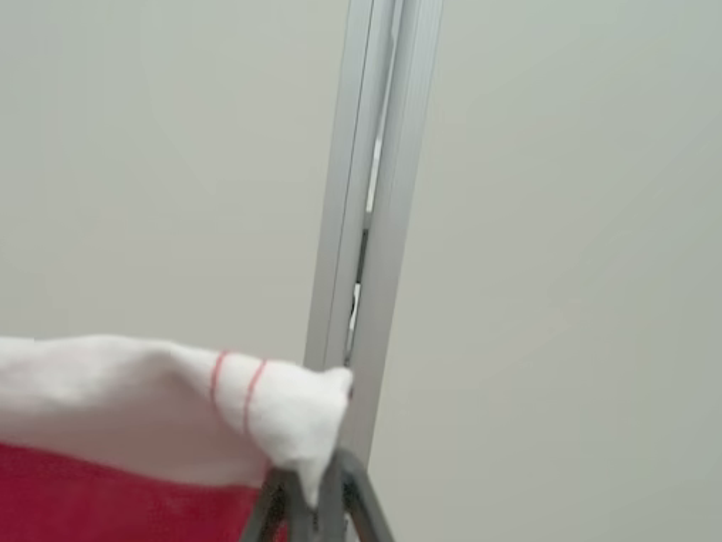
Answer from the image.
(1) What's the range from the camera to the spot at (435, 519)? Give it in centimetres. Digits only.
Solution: 61.5
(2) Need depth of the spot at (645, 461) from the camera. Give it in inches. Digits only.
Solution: 23.4
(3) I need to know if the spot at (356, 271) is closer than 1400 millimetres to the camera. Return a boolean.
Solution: true
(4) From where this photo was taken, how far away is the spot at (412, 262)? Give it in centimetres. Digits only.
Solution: 62.2
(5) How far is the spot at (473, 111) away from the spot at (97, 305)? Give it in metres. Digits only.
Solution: 0.374
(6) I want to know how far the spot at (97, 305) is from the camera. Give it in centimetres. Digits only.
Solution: 64.6
